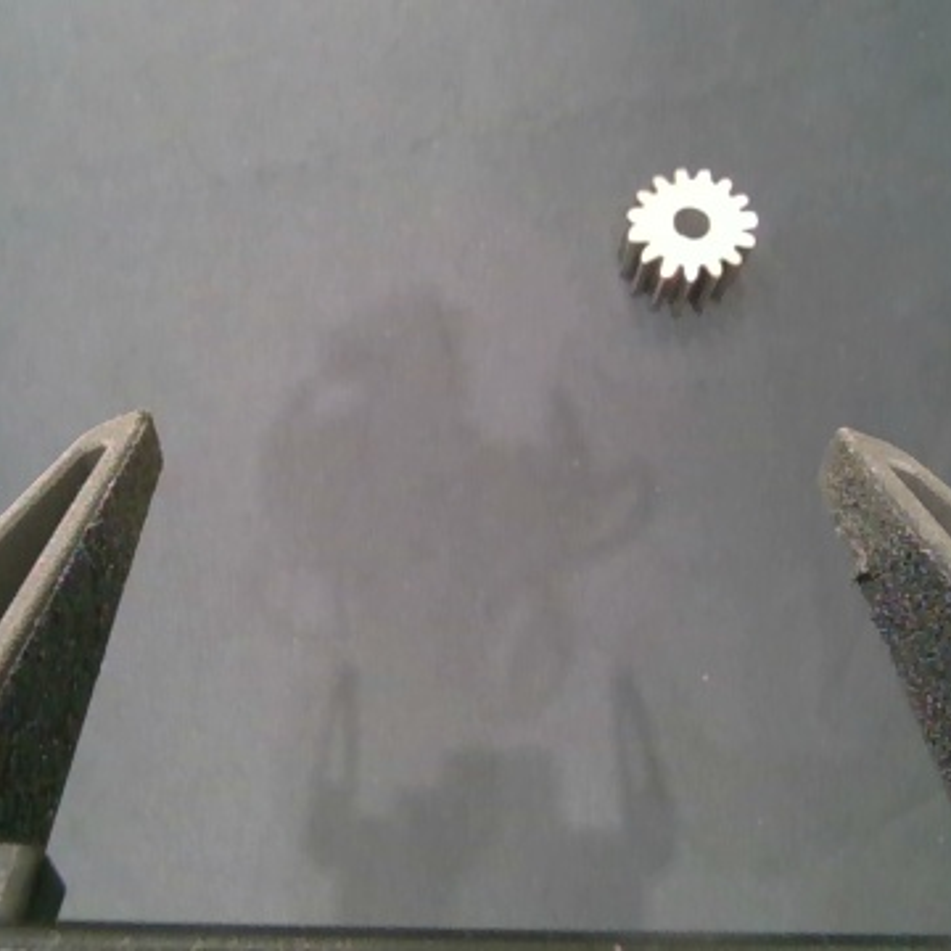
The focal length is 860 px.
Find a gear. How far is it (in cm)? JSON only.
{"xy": [693, 223], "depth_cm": 35.6}
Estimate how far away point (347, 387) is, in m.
0.371
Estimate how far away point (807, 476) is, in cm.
34.8
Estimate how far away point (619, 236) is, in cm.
38.2
